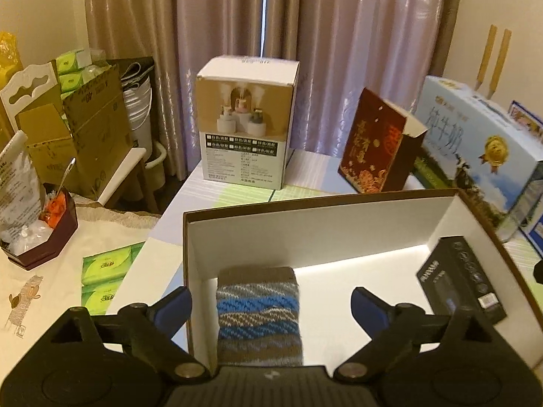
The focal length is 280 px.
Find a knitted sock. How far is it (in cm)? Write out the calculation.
Position in the image: (257, 301)
Edge pixels: (218, 317), (298, 316)
Size in the image = √((298 - 218)² + (317 - 316)²) = 80 px
Actual size ≈ 8.4 cm
Distance = focal length · actual size / size in the image = 280 · 8.4 / 80 = 29.4 cm
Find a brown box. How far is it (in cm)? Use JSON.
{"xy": [386, 136], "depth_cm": 35.9}
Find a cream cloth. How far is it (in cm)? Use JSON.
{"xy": [103, 229], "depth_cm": 70.7}
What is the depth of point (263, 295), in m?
0.292
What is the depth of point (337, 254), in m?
0.343
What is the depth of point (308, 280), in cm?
33.7
